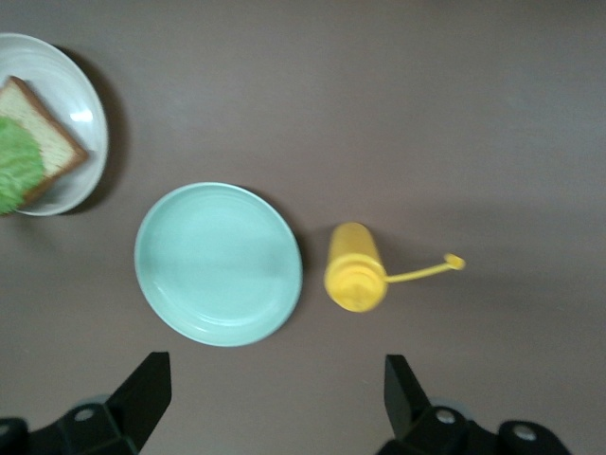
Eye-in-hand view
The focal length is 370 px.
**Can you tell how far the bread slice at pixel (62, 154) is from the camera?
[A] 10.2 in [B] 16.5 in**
[B]

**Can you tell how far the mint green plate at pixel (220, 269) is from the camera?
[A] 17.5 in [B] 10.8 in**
[A]

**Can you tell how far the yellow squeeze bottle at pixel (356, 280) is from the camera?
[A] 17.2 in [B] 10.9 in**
[B]

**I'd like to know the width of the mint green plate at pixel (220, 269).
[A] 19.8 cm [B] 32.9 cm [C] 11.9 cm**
[A]

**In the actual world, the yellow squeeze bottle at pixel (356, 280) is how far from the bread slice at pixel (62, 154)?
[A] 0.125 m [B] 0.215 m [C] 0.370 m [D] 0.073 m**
[C]

